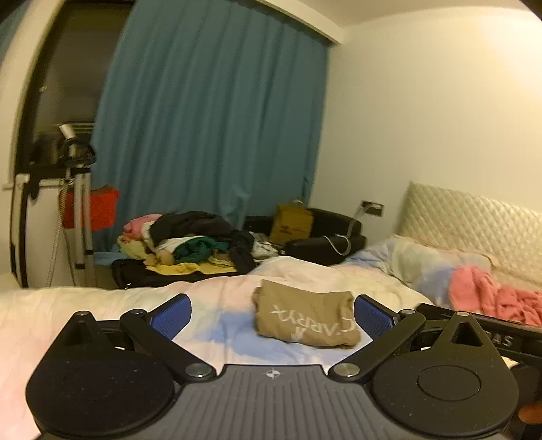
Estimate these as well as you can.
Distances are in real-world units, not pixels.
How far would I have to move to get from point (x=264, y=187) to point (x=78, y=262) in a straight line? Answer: 1.47 meters
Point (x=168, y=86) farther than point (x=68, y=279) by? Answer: 0.31 meters
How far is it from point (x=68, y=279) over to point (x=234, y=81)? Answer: 1.69 meters
